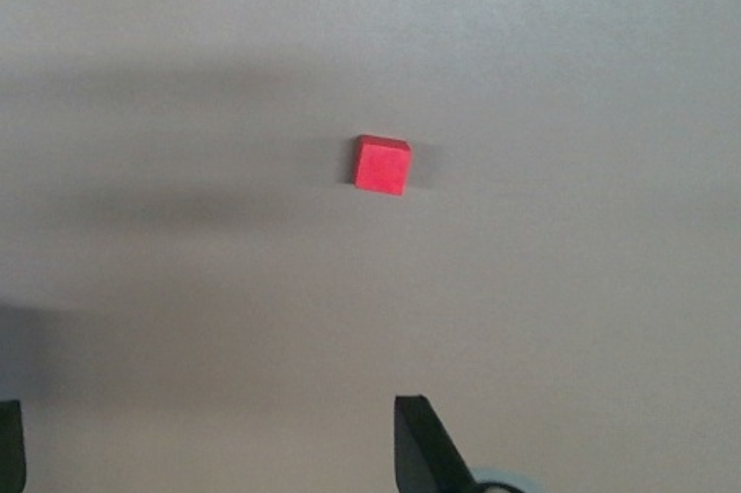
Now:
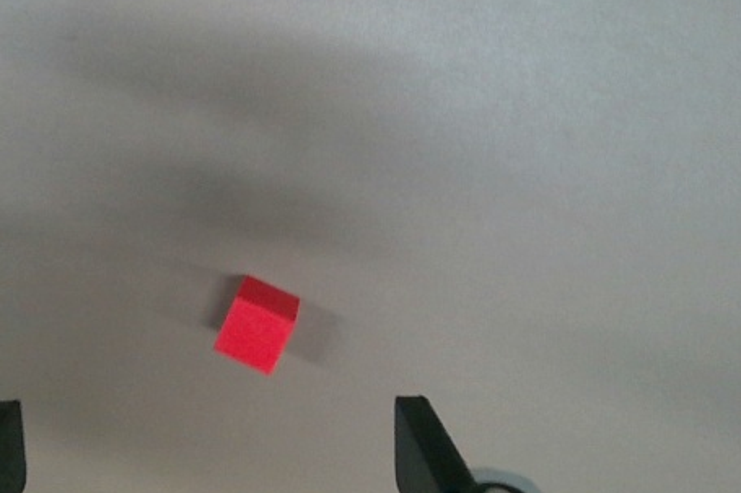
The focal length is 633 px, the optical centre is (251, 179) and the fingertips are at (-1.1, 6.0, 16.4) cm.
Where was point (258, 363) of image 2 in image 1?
[391, 188]
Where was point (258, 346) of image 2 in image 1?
[388, 174]
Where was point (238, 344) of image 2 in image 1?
[373, 178]
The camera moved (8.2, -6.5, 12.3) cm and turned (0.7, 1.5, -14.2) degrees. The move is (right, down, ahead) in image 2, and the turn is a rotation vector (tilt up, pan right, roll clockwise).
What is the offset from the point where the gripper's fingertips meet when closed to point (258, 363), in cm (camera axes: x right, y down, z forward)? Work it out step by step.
In image 1: (391, 188)
Lens distortion: small
With the camera's turn undone = (391, 188) rotated by (-0.7, -1.5, 14.2) degrees = (367, 227)
Parallax in y = 227 - 363 = -136 px
Pixels from centre = 227 - 179 = 48 px
Depth = (focal length × move down - pixels from centre × move ahead) / parallax = (633 × (-6.5) - 48 × 12.3) / (-136) = (-4114.5 - 590.4) / (-136) = -4704.9 / (-136) = 34.6 cm
Right of the camera = (x - centre x) × depth / focal length = (258 - 251) × 34.6 / 633 = 0.4 cm
Down from the camera = (y - centre y) × depth / focal length = (363 - 179) × 34.6 / 633 = 10.1 cm
Offset = (right, down, depth) - fingertips = (0.4, 10.1, 34.6) - (-1.1, 6.0, 16.4) = (1.5, 4.1, 18.2) cm
Would the fingertips close on that exact spot? no
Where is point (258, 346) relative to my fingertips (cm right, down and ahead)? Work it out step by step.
In image 1: (388, 174)
Lens distortion: small
With the camera's turn undone = (388, 174) rotated by (-0.7, -1.5, 14.2) degrees = (367, 213)
Parallax in y = 213 - 346 = -133 px
Pixels from centre = 213 - 179 = 34 px
Depth = (focal length × move down - pixels from centre × move ahead) / parallax = (633 × (-6.5) - 34 × 12.3) / (-133) = (-4114.5 - 418.2) / (-133) = -4532.7 / (-133) = 34.1 cm
Right of the camera = (x - centre x) × depth / focal length = (258 - 251) × 34.1 / 633 = 0.4 cm
Down from the camera = (y - centre y) × depth / focal length = (346 - 179) × 34.1 / 633 = 9.0 cm
Offset = (right, down, depth) - fingertips = (0.4, 9.0, 34.1) - (-1.1, 6.0, 16.4) = (1.5, 3.0, 17.7) cm
Would the fingertips close on that exact spot? no
